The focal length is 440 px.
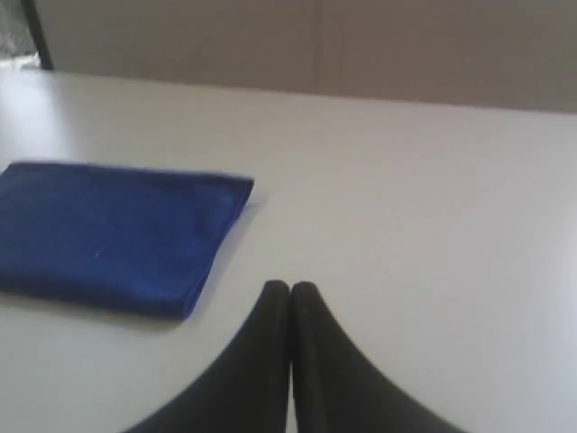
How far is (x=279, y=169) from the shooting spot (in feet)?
1.72

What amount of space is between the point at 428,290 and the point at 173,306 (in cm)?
20.0

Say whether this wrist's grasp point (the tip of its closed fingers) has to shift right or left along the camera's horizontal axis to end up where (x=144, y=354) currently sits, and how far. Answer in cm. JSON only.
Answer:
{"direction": "left", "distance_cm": 10.4}

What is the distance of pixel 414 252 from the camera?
39.5 cm

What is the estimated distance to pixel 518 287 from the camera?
1.166 feet

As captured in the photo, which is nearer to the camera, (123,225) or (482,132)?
(123,225)

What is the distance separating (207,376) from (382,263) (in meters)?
0.33

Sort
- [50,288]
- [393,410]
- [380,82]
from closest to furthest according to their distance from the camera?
[393,410] < [50,288] < [380,82]

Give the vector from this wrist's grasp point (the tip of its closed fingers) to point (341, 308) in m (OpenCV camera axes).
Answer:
(0.040, 0.051, 0.226)

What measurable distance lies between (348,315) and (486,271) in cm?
12.6

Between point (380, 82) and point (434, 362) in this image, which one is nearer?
point (434, 362)

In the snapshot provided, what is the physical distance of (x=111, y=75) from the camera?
0.84 meters

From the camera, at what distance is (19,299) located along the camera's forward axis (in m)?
0.37

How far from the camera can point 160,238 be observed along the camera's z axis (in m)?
0.40

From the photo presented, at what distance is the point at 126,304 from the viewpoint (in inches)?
13.65

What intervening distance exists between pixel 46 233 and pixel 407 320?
0.33 m

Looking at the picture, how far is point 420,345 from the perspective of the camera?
1.036 feet

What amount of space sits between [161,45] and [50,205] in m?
0.42

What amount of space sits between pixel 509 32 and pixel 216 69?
0.45 meters

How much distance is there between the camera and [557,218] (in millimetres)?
423

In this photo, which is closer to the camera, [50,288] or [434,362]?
[434,362]

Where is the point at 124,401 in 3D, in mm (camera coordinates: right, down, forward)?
(-105, 131, 290)

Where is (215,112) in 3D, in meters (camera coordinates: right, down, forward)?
(-0.110, -0.132, 0.674)

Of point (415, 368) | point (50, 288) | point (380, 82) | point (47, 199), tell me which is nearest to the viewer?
point (415, 368)

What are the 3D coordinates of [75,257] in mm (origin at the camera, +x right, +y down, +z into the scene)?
(-182, 50, 385)

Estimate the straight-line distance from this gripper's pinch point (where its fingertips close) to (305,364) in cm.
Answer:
4.0

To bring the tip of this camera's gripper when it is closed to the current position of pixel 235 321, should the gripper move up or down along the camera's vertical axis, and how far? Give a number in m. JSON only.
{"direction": "down", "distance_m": 0.060}
